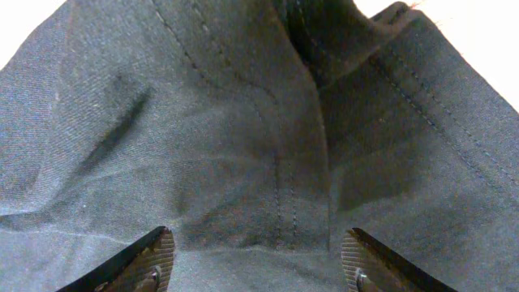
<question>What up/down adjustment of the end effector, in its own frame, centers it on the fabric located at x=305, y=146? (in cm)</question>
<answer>The gripper's vertical error to the fabric located at x=305, y=146, expressed in its own frame, is 2.6 cm up.</answer>
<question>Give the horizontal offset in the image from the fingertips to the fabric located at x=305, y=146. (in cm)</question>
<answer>Roughly 1.9 cm right for the fabric located at x=305, y=146.</answer>
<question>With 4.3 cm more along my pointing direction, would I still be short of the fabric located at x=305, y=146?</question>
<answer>Nope.</answer>
